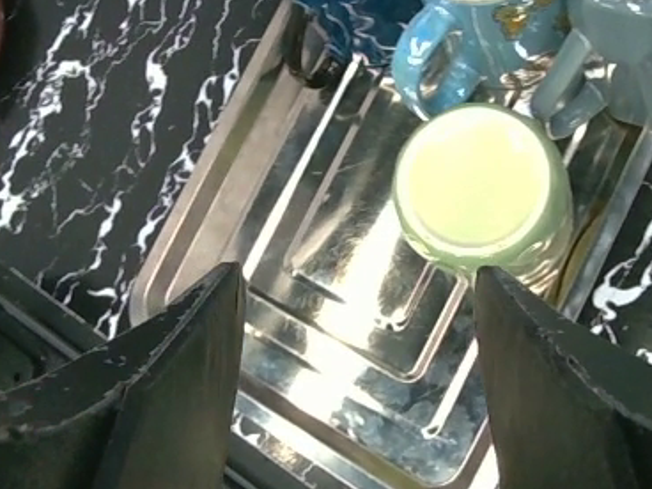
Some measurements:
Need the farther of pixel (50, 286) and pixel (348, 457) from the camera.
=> Pixel (50, 286).
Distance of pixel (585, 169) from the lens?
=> Approximately 15.2 in.
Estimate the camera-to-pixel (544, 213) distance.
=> Approximately 12.1 in.
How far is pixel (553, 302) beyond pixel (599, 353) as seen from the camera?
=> Approximately 11.2 in.
